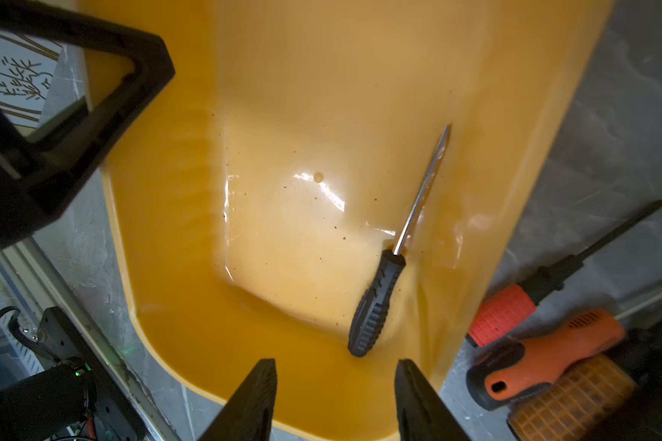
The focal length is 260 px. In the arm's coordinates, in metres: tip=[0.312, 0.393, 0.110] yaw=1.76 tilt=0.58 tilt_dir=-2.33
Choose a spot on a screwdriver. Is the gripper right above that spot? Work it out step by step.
Screwdriver: at (375, 307)
Going straight down, the gripper lands at: (368, 312)
Gap right in the picture ≈ 0.005 m
Gap up in the picture ≈ 0.004 m
Picture right, in the arm's axes = (cos(yaw), sin(yaw)) = (cos(1.76), sin(1.76)) = (-0.188, 0.982)
Picture up, in the arm's axes = (-sin(yaw), cos(yaw)) = (-0.982, -0.188)
Move = gap right × picture right + gap up × picture up = 0.005 × (-0.188, 0.982) + 0.004 × (-0.982, -0.188) = (-0.005, 0.004) m
New position = tip + move = (0.312, 0.393) + (-0.005, 0.004) = (0.307, 0.397) m
Length of the move = √((-0.005)² + 0.004²) = 0.006 m
Lined up (within 0.02 m)? 0.006 < 0.02, so yes
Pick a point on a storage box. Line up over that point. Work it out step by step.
Storage box: at (313, 98)
Going straight down, the gripper lands at: (368, 312)
Gap right in the picture ≈ -0.029 m
Gap up in the picture ≈ 0.123 m
Picture right, in the arm's axes = (cos(yaw), sin(yaw)) = (cos(1.76), sin(1.76)) = (-0.188, 0.982)
Picture up, in the arm's axes = (-sin(yaw), cos(yaw)) = (-0.982, -0.188)
Move = gap right × picture right + gap up × picture up = -0.029 × (-0.188, 0.982) + 0.123 × (-0.982, -0.188) = (-0.115, -0.052) m
New position = tip + move = (0.312, 0.393) + (-0.115, -0.052) = (0.197, 0.341) m
Length of the move = √((-0.115)² + (-0.052)²) = 0.126 m
Lined up before the move (within 0.02 m)? 0.126 ≥ 0.02, so no
